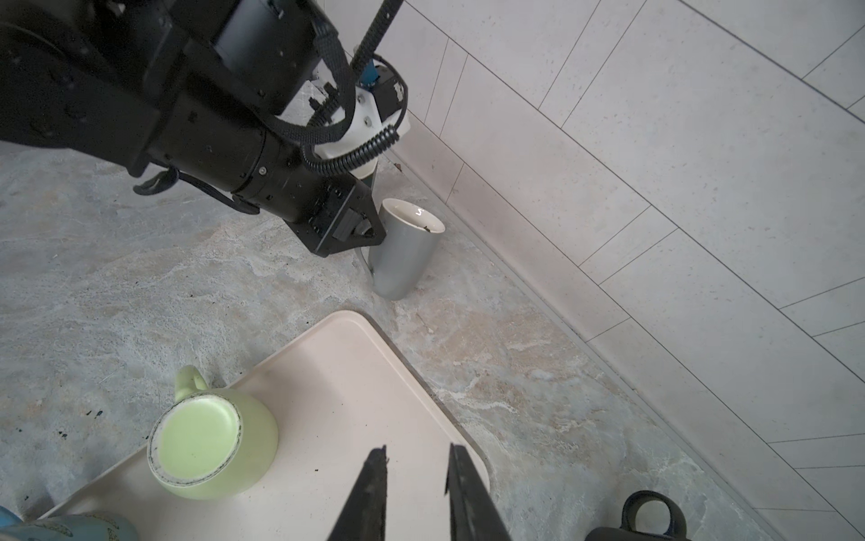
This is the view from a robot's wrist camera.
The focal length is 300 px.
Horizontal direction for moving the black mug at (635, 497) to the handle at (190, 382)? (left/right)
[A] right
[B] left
B
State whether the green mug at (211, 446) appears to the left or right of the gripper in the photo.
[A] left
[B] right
A
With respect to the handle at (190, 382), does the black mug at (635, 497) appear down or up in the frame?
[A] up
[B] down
B
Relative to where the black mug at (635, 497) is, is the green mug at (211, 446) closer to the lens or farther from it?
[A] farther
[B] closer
B
